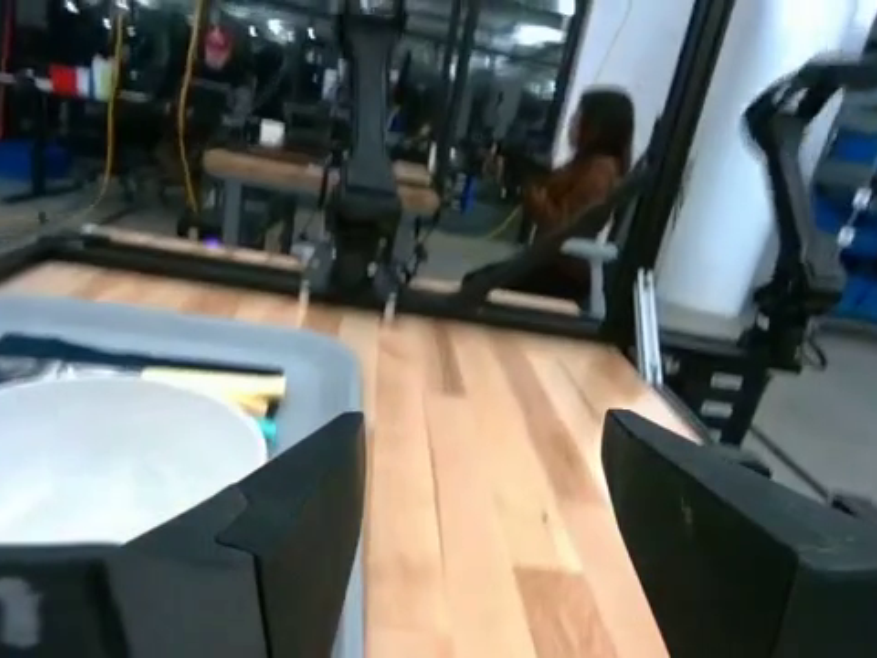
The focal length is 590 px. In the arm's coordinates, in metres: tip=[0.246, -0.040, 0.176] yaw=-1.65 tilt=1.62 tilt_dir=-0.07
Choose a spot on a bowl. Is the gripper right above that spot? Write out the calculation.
Bowl: at (50, 456)
Going straight down, the gripper lands: below the picture
Error right in the picture ≈ -0.184 m
Error up in the picture ≈ 0.166 m
Picture right, in the arm's axes = (cos(yaw), sin(yaw)) = (cos(-1.65), sin(-1.65)) = (-0.079, -0.997)
Picture up, in the arm's axes = (-sin(yaw), cos(yaw)) = (0.997, -0.079)
Move = error right · picture right + error up · picture up = -0.184 · (-0.079, -0.997) + 0.166 · (0.997, -0.079) = (0.180, 0.170) m
Goal = tip + move = (0.246, -0.040) + (0.180, 0.170) = (0.426, 0.130) m
Distance to move = √(0.180² + 0.170²) = 0.248 m
Lined up (within 0.02 m)? 0.248 ≥ 0.02, so no
